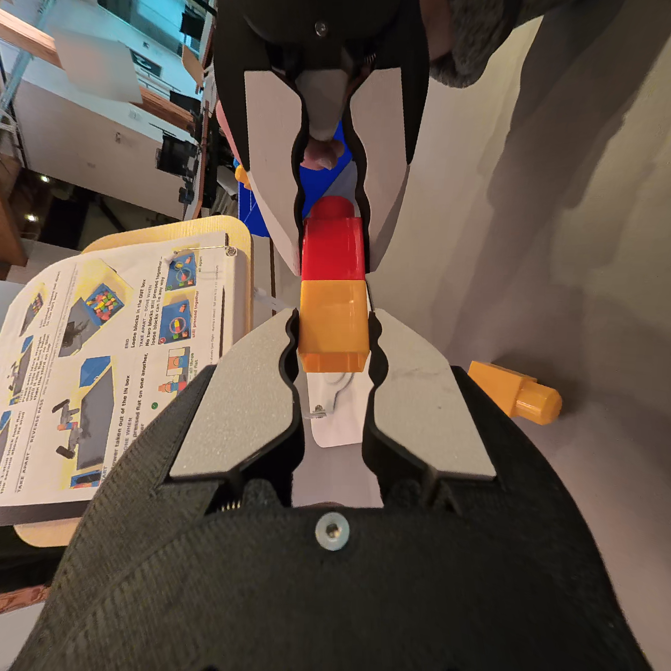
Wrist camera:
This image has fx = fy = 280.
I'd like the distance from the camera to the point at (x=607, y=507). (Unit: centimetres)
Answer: approximately 17.8 cm
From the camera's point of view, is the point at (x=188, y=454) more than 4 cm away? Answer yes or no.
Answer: yes
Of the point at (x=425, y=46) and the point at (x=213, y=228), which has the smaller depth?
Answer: the point at (x=425, y=46)
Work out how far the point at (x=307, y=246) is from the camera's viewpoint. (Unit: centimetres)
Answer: approximately 14.1 cm
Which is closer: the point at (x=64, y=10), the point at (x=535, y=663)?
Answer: the point at (x=535, y=663)
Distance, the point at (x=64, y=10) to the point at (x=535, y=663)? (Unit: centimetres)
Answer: approximately 816.2 cm
